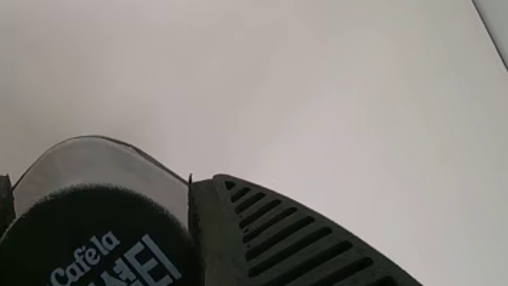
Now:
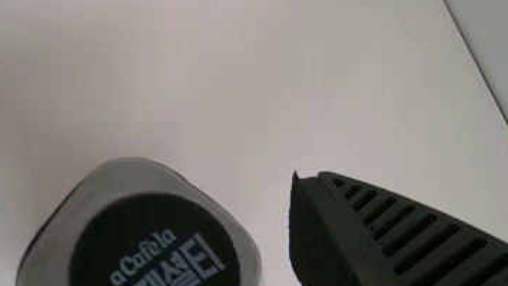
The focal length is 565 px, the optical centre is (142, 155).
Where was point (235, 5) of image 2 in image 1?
out of view
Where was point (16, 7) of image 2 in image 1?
out of view
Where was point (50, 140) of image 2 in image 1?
[32, 118]
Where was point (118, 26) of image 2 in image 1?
out of view
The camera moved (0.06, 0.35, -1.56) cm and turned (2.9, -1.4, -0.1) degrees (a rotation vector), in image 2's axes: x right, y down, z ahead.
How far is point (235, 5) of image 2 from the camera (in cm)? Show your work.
Same point in image 1: out of view, so can't triangulate
Depth by eye ≈ 32.2 cm
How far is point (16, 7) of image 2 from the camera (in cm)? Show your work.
Same point in image 1: out of view, so can't triangulate
Depth by eye ≈ 31.2 cm
